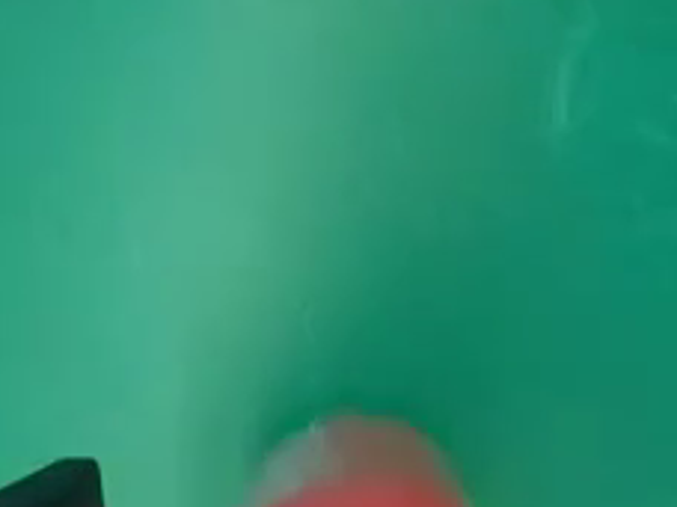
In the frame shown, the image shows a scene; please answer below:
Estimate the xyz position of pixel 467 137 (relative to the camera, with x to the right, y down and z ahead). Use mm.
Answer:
(37, -32, 275)

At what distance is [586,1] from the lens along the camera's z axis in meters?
0.278

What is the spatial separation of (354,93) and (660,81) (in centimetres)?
8.7

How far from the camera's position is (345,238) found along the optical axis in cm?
27.6

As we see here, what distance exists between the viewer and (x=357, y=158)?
0.910 ft

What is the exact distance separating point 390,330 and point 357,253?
0.024 metres

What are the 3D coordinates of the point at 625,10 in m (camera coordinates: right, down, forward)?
(0.082, -0.069, 0.277)

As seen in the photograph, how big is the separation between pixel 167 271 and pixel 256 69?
0.063 metres

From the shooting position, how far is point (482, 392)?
268 mm

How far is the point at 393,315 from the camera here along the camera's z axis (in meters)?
0.272

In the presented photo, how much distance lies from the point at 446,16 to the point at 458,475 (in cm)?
13.0

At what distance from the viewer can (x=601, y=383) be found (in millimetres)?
267

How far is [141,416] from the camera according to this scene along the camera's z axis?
0.897 ft

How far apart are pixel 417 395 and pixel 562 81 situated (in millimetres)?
98

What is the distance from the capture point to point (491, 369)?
10.59 inches

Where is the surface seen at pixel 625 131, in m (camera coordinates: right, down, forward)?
(0.082, -0.034, 0.274)

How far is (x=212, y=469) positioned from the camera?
269 millimetres

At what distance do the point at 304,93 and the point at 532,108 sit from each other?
6.5 cm
